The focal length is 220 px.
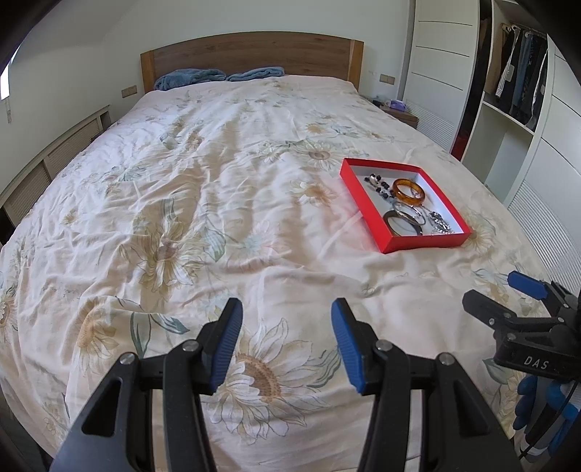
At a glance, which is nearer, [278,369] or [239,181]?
[278,369]

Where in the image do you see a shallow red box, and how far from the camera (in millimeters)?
[425, 243], 294 millimeters

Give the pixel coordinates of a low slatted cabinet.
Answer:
[55,159]

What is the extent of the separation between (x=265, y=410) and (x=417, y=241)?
0.947ft

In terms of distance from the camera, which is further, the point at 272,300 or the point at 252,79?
the point at 252,79

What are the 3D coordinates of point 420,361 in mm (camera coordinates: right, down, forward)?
(52, 46, 68)

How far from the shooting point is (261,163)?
45.8cm

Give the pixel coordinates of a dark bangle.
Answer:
(402, 223)

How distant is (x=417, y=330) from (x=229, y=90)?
137.8 cm

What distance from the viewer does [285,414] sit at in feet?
0.493

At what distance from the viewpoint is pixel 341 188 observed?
40.3 cm

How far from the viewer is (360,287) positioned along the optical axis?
262 millimetres

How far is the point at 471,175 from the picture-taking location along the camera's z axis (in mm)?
492

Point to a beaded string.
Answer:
(377,182)

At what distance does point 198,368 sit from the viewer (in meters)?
0.066

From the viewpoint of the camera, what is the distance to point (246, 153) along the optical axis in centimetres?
49.1

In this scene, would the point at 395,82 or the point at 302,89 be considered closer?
the point at 302,89

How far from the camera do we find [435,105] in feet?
4.072

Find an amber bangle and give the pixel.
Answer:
[409,190]

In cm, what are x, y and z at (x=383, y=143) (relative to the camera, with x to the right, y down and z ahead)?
(28.3, -30.0, 56.9)

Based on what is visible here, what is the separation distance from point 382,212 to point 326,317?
0.737 ft

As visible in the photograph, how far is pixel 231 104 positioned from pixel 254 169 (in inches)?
25.72
